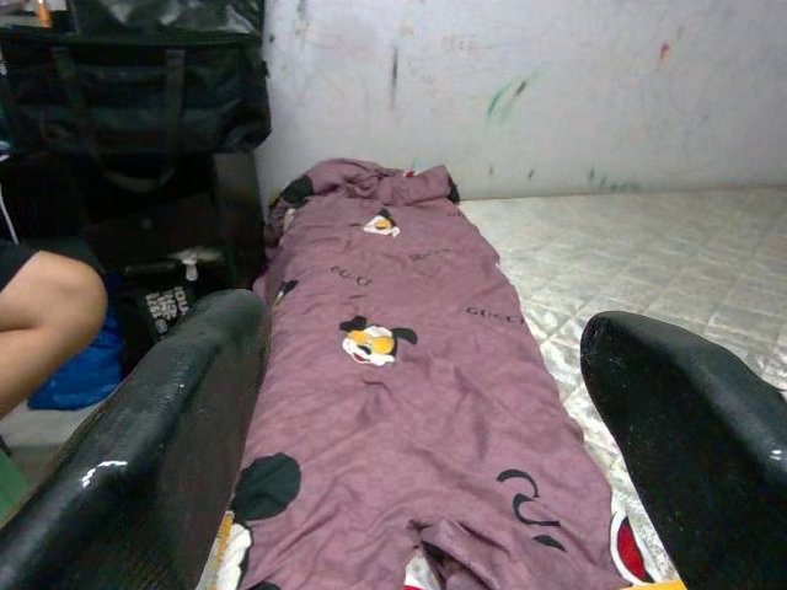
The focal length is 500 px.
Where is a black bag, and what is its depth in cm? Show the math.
Pixel: (167, 97)
Endpoints: (132, 155), (135, 37)
Apparent size = sqrt((135 - 132)**2 + (155 - 37)**2) = 118 px
Real size ~ 20.3 cm
Depth = focal length * real size / apparent size = 500 * 20.3 / 118 = 86.0 cm
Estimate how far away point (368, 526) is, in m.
0.498
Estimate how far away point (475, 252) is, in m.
1.042
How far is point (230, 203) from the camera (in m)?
1.110
